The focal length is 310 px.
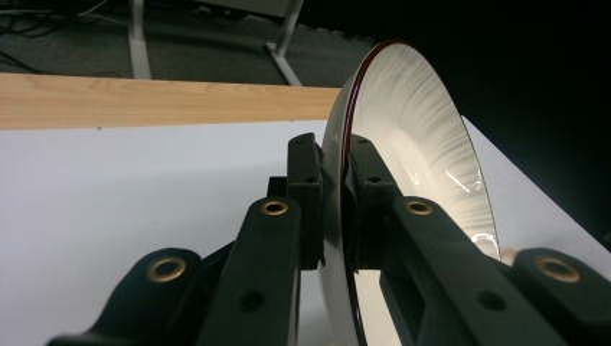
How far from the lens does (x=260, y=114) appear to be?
0.406 m

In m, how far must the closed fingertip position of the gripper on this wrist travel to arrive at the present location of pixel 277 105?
0.341

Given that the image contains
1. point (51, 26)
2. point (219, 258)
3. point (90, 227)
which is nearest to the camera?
point (219, 258)

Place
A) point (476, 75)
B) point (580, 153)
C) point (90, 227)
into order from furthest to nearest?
point (476, 75), point (580, 153), point (90, 227)

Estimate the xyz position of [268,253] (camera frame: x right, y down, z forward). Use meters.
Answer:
(-0.007, 0.016, 0.063)

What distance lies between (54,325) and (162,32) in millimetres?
1838

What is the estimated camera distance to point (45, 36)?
139.2 cm

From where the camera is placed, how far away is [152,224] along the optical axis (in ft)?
0.761

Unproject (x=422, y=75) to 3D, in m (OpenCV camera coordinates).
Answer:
(0.070, -0.059, 0.187)

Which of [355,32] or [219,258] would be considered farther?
[355,32]

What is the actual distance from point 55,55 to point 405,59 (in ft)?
5.533

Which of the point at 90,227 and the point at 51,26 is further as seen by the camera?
the point at 51,26

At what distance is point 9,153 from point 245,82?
1493 mm

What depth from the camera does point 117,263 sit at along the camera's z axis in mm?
205

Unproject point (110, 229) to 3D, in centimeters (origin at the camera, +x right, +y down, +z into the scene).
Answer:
(-13.6, 4.0, 21.7)

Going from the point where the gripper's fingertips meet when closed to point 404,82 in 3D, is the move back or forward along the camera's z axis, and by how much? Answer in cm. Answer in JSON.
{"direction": "forward", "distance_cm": 7.5}

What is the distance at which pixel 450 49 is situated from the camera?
43.42 inches

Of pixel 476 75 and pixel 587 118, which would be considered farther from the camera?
pixel 476 75

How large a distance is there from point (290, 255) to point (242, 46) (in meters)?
2.029

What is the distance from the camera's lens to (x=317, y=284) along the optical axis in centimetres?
25.2

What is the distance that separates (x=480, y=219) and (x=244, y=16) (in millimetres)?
2348

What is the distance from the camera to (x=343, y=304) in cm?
8.9

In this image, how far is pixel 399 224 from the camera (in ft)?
0.238

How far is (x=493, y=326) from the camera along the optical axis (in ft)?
0.151

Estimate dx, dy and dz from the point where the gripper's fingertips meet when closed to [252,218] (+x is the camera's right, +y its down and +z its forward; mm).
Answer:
(-17, 15, -35)

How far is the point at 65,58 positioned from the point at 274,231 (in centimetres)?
172.7

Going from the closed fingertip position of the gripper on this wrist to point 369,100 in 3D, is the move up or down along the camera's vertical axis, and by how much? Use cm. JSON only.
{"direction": "up", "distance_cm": 3.5}
